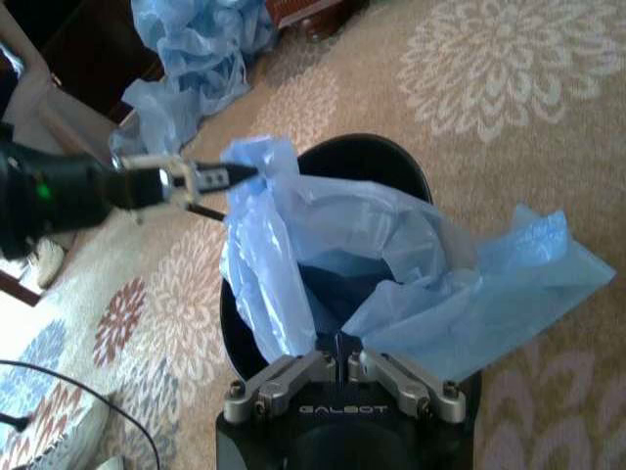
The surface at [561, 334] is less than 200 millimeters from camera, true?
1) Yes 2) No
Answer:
2
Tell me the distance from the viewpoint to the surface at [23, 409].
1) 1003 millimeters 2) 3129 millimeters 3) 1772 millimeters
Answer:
1
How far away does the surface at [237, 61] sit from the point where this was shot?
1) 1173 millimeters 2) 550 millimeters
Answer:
1
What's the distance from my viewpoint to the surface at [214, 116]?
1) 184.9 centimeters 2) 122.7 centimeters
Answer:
2
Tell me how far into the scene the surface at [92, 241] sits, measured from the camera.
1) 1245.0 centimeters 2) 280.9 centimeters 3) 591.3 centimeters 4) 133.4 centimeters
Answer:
4
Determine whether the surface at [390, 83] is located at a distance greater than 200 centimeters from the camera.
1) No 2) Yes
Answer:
1
